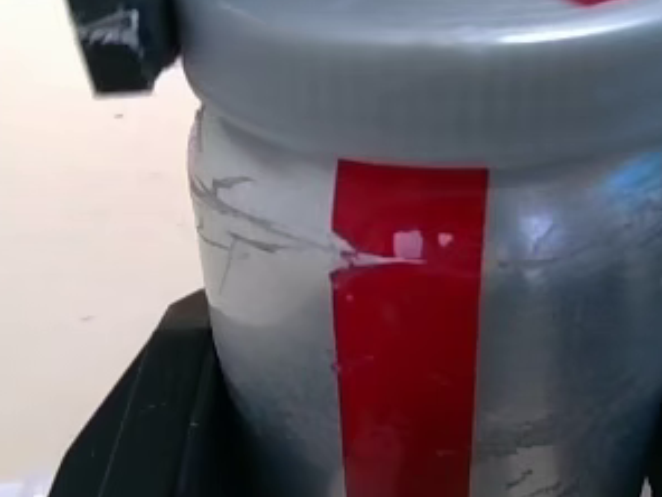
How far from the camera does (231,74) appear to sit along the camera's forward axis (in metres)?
0.08

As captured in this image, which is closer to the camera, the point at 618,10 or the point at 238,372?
the point at 618,10

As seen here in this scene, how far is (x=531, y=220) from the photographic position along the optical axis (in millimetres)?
75

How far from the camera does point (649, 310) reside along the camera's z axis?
86 mm

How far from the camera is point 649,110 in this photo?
0.239 ft

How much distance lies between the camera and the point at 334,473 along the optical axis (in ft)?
0.31

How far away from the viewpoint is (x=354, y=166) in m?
0.08

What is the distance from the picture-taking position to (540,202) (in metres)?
0.07

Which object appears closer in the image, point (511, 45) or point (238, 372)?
point (511, 45)

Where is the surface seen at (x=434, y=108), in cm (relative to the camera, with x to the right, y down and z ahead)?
(0.8, -1.1, 7.0)

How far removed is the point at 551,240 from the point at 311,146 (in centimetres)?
2.2

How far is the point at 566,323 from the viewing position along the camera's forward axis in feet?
0.27

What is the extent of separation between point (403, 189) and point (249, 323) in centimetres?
2.6

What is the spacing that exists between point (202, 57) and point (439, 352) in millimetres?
34

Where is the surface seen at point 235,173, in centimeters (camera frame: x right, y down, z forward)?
(-0.9, -0.7, 8.4)

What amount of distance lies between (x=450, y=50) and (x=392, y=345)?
0.093 ft

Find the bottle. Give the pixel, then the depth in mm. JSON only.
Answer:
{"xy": [553, 350], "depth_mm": 82}
